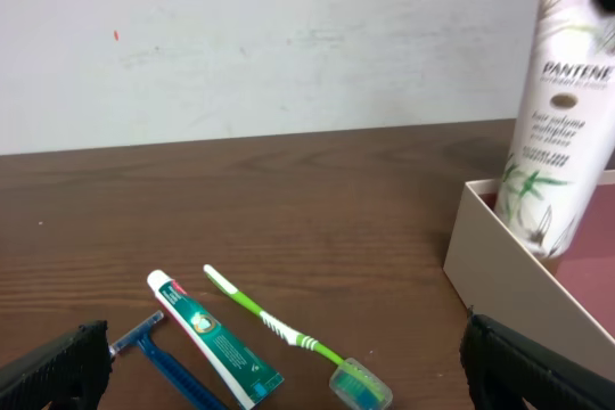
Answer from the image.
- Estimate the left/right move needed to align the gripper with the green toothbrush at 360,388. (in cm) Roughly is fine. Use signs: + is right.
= +5
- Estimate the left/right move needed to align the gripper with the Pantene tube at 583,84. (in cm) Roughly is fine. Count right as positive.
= +16
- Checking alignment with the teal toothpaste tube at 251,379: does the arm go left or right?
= left
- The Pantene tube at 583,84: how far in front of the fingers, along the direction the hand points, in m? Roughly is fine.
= 0.13
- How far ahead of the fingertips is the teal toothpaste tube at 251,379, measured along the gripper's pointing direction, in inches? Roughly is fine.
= 4
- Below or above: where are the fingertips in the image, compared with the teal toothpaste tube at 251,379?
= above
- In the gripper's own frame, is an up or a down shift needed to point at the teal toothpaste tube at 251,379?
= down
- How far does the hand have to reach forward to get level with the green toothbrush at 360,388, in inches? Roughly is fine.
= 4
